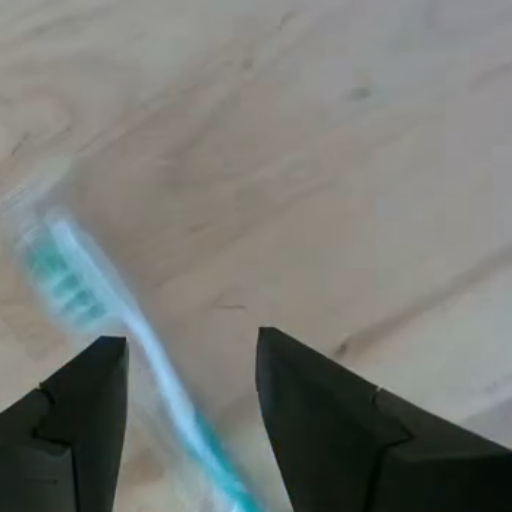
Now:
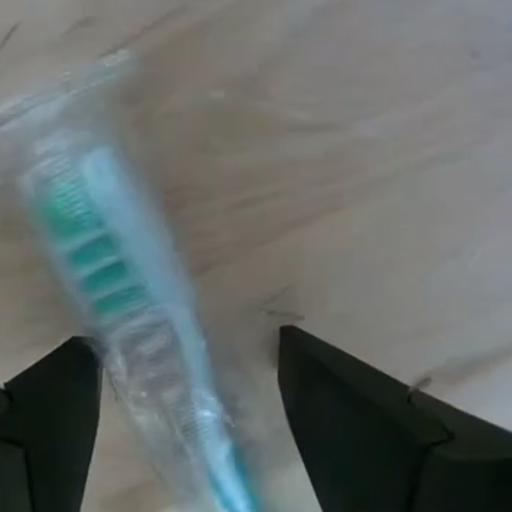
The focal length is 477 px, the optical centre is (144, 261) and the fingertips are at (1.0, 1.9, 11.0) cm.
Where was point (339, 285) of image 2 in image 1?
[267, 281]
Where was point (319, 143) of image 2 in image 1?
[235, 186]
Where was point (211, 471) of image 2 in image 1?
[184, 438]
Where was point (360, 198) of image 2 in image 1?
[270, 220]
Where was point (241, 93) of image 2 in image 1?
[179, 160]
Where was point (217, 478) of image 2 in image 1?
[190, 443]
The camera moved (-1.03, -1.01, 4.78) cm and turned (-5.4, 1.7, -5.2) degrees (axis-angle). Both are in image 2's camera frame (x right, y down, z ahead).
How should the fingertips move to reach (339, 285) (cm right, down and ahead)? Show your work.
Match in image 1: (267, 281)
Lens distortion: small
With the camera's turn undone = (267, 281) rotated by (5.4, -1.7, 5.2) degrees = (252, 246)
Shift in x = 252 - 339 = -87 px
Pixels from centre = 252 - 144 = 108 px
Depth = (focal length * move right - pixels from centre * move ahead) / shift = (477 * (-1.03) - 108 * 4.78) / (-87) = (-491.31 - 516.24) / (-87) = -1007.55 / (-87) = 11.6 cm
Right of the camera = (x - centre x) * depth / focal length = (339 - 144) * 11.6 / 477 = 4.7 cm
Down from the camera = (y - centre y) * depth / focal length = (285 - 261) * 11.6 / 477 = 0.6 cm
Offset = (right, down, depth) - fingertips = (4.7, 0.6, 11.6) - (1.0, 1.9, 11.0) = (3.7, -1.3, 0.6) cm
Between the fingers? maybe
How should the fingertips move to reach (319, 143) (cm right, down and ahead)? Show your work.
Match in image 1: (235, 186)
Lens distortion: small
With the camera's turn undone = (235, 186) rotated by (5.4, -1.7, 5.2) degrees = (231, 148)
Shift in x = 231 - 319 = -88 px
Pixels from centre = 231 - 144 = 87 px
Depth = (focal length * move right - pixels from centre * move ahead) / shift = (477 * (-1.03) - 87 * 4.78) / (-88) = (-491.31 - 415.86) / (-88) = -907.17 / (-88) = 10.3 cm
Right of the camera = (x - centre x) * depth / focal length = (319 - 144) * 10.3 / 477 = 3.8 cm
Down from the camera = (y - centre y) * depth / focal length = (143 - 261) * 10.3 / 477 = -2.5 cm
Offset = (right, down, depth) - fingertips = (3.8, -2.5, 10.3) - (1.0, 1.9, 11.0) = (2.8, -4.4, -0.7) cm
Between the fingers? no
